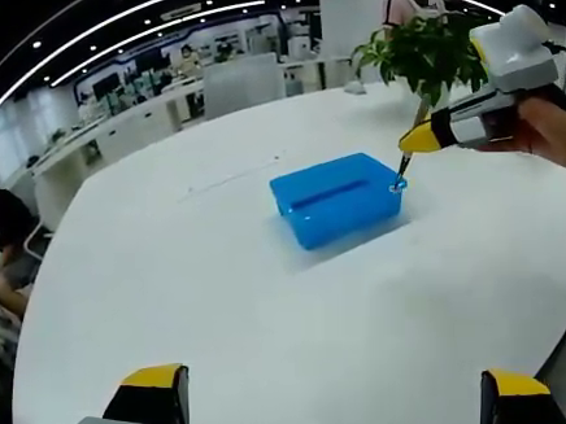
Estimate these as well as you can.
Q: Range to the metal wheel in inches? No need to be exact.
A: metal wheel not visible
Q: Locate a potted plant and estimate the distance from the camera (inches).
A: (426, 51), 20 inches
